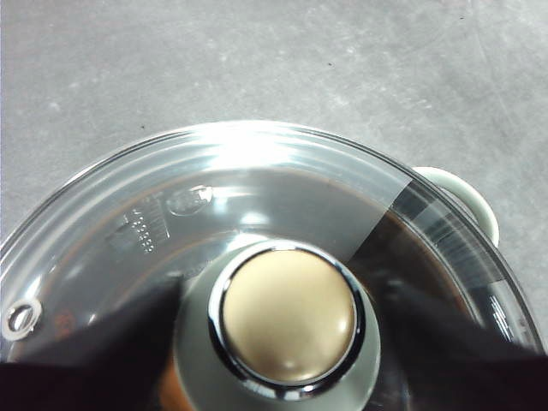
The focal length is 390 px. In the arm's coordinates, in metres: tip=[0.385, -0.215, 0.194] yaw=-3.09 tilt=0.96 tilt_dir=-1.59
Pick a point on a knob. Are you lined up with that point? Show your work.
Knob: at (287, 317)
Going straight down, the gripper lands at: (280, 284)
Error right in the picture ≈ 0.000 m
Error up in the picture ≈ -0.016 m
Picture right, in the arm's axes = (cos(yaw), sin(yaw)) = (cos(-3.09), sin(-3.09)) = (-0.999, -0.052)
Picture up, in the arm's axes = (-sin(yaw), cos(yaw)) = (0.052, -0.999)
Move = error right × picture right + error up × picture up = 0.000 × (-0.999, -0.052) + (-0.016) × (0.052, -0.999) = (-0.001, 0.016) m
New position = tip + move = (0.385, -0.215) + (-0.001, 0.016) = (0.384, -0.199) m
Length of the move = √((-0.001)² + 0.016²) = 0.016 m
Lined up (within 0.02 m)? 0.016 < 0.02, so yes
